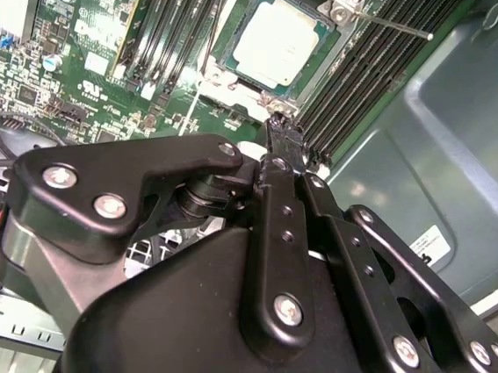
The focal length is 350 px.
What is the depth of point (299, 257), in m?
0.080
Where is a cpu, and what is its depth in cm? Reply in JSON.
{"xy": [275, 41], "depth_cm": 21.0}
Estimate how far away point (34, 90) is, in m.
0.236
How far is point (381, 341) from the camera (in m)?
0.066
